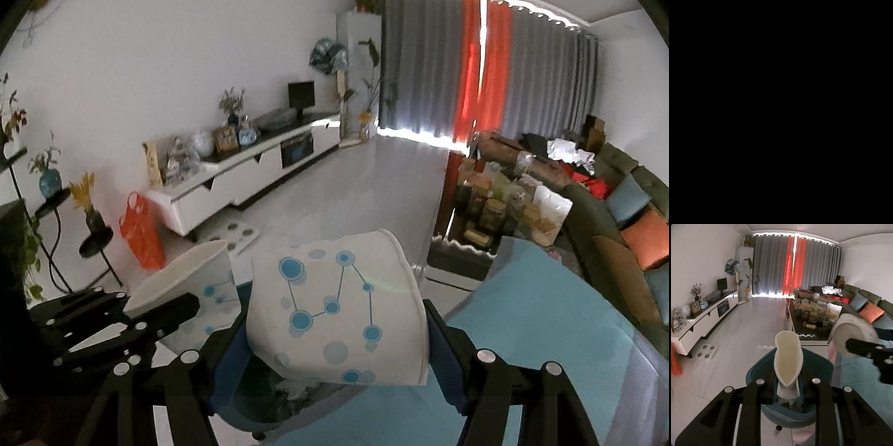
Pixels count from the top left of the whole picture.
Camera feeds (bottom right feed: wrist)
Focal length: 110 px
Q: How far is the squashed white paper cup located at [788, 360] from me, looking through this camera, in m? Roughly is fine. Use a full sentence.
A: The squashed white paper cup located at [788, 360] appears at a camera distance of 0.10 metres.
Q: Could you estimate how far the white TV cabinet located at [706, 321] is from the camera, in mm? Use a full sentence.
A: Looking through the camera, the white TV cabinet located at [706, 321] is about 1313 millimetres away.
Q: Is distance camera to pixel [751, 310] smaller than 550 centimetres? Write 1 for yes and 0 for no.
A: 1
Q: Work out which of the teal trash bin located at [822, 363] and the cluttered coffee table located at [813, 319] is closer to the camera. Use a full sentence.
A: Between the teal trash bin located at [822, 363] and the cluttered coffee table located at [813, 319], the one more in the foreground is the teal trash bin.
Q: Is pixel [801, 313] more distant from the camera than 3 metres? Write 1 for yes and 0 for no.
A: 0
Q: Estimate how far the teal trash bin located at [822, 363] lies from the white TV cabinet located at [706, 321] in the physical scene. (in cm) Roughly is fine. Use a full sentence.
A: Measured in 3D, the distance from the white TV cabinet located at [706, 321] to the teal trash bin located at [822, 363] is 168 centimetres.
